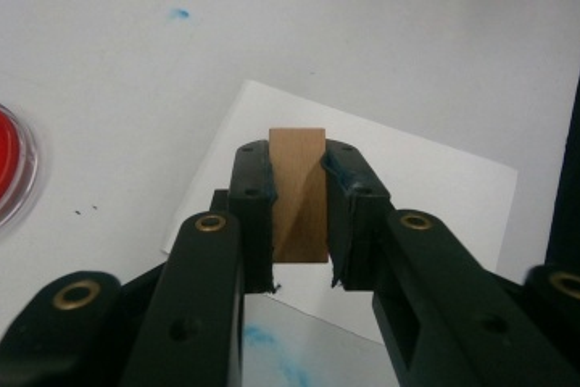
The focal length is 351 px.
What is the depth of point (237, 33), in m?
0.206
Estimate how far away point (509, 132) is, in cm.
18.0
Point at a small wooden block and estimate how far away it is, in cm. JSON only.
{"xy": [298, 194], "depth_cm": 10.1}
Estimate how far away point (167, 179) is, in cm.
18.1
